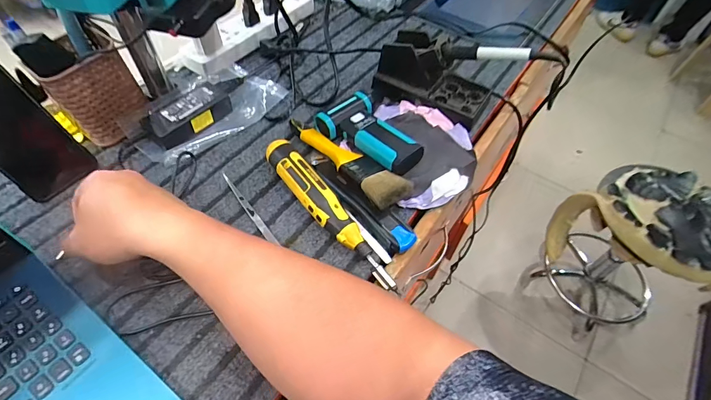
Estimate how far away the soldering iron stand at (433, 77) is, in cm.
52.1
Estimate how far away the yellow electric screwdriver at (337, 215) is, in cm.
40.3
